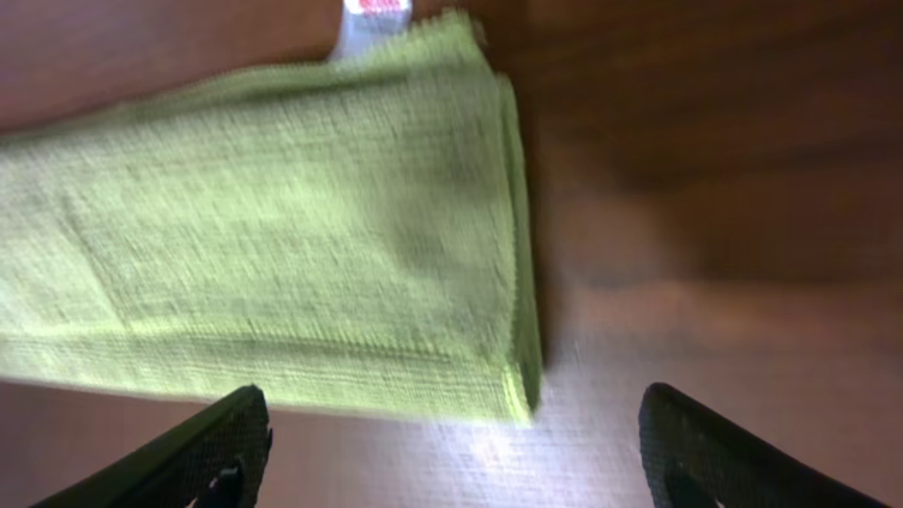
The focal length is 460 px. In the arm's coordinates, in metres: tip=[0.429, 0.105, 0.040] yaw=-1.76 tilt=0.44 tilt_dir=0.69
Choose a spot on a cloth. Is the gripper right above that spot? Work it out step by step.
Cloth: pixel (264, 227)
Spot straight below the gripper: (494, 354)
Offset right in the picture ≈ -0.082 m
Offset up in the picture ≈ 0.032 m
Picture right, in the arm's axes = (cos(yaw), sin(yaw)) = (cos(-1.76), sin(-1.76)) = (-0.188, -0.982)
Picture up, in the arm's axes = (-sin(yaw), cos(yaw)) = (0.982, -0.188)
Move = offset right × picture right + offset up × picture up = -0.082 × (-0.188, -0.982) + 0.032 × (0.982, -0.188) = (0.047, 0.075) m
Target = tip + move = (0.429, 0.105) + (0.047, 0.075) = (0.476, 0.180) m
Length of the move = √(0.047² + 0.075²) = 0.089 m
Lined up (within 0.02 m)? 0.089 ≥ 0.02, so no
